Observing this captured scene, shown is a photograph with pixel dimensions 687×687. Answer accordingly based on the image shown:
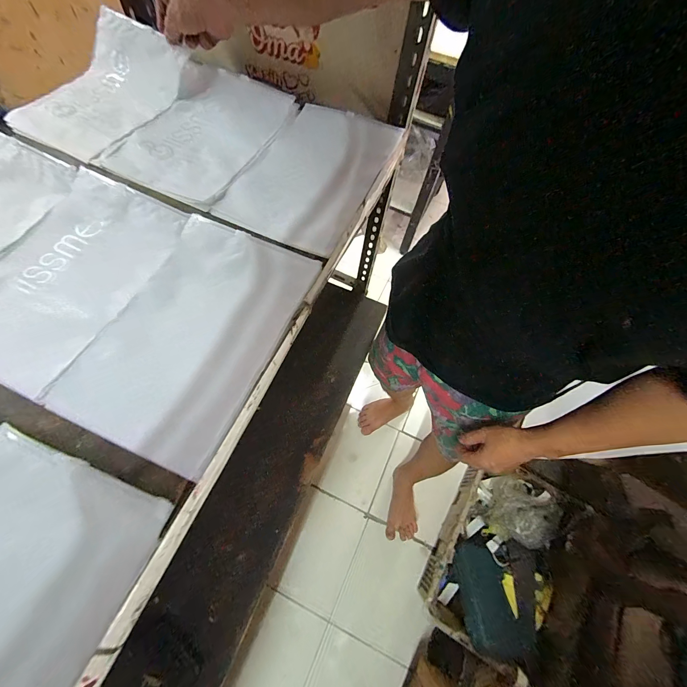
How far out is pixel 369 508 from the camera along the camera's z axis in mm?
1039

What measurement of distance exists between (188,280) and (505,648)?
117.2 centimetres

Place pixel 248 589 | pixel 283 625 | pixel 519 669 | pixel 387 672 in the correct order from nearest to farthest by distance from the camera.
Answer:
pixel 248 589 < pixel 519 669 < pixel 387 672 < pixel 283 625

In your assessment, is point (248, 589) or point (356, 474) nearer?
point (248, 589)

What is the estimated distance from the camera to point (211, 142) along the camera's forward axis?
1.522 ft

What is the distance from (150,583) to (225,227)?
349 mm

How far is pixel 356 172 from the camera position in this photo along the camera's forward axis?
44.4cm

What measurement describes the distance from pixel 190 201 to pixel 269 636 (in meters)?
1.329

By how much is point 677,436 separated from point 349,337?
571mm

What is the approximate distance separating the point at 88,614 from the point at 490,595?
3.718 ft

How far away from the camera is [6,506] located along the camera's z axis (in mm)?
251

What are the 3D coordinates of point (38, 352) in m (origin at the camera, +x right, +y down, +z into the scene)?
(-0.314, 0.009, 0.318)

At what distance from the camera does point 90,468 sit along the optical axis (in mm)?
264

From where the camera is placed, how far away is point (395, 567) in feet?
3.763

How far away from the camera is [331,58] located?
0.464m

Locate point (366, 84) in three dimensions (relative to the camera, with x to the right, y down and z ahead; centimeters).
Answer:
(3.6, -40.1, 47.9)

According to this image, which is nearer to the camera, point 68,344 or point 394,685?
point 68,344

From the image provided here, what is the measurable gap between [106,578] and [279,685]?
3.585ft

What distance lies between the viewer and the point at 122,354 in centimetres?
31.8

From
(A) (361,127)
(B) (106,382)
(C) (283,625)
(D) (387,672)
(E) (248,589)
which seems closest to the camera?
(B) (106,382)

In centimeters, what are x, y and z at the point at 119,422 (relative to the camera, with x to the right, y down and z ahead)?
(-21.1, 7.5, 29.2)

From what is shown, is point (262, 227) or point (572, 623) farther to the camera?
point (572, 623)

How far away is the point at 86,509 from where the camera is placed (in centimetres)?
25.3
